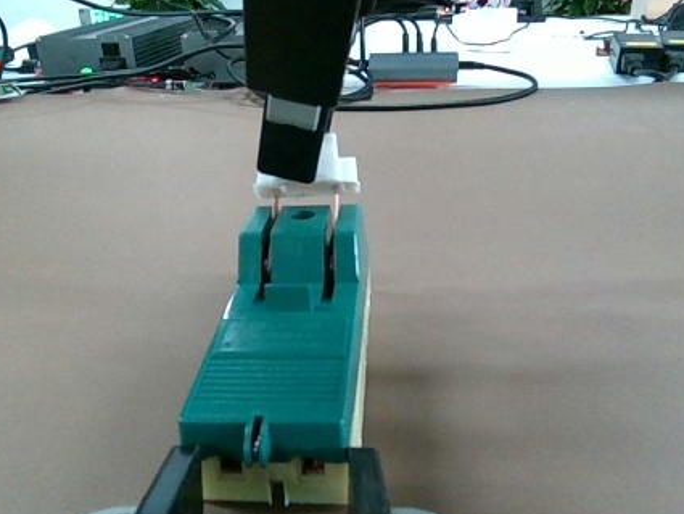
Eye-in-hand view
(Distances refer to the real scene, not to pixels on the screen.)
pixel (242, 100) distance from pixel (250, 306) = 450 mm
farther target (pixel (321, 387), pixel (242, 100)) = Pixel (242, 100)
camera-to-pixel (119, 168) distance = 434 mm
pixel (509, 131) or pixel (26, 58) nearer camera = Pixel (509, 131)
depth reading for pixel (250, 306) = 200 mm
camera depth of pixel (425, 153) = 443 mm
